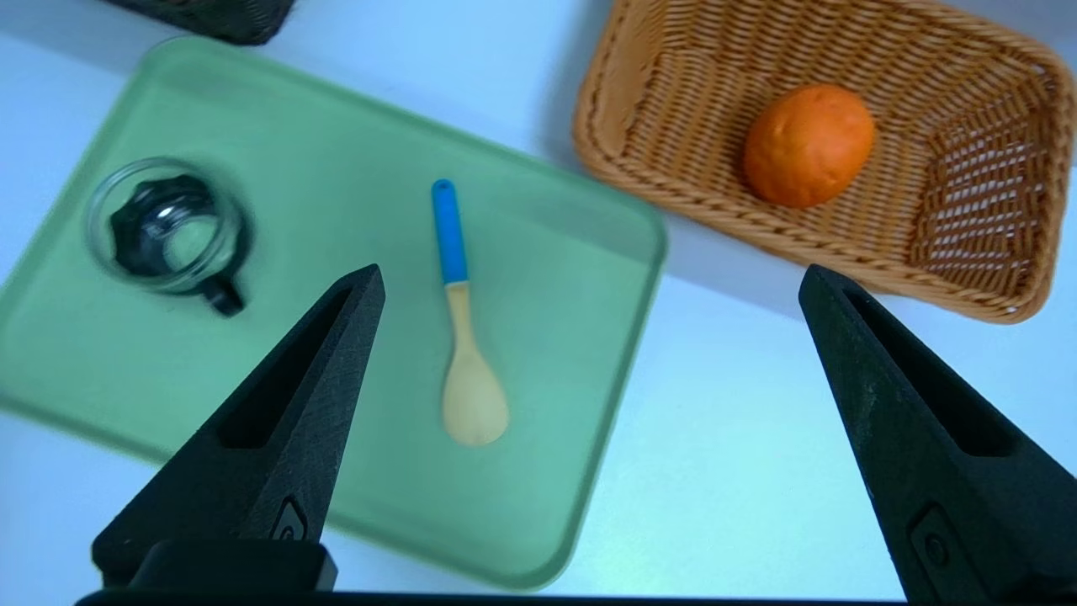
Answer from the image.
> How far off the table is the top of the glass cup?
Its top is 0.050 m up.
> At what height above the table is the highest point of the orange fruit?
It reaches 0.085 m.
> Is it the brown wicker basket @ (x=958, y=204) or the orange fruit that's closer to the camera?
The orange fruit, I think.
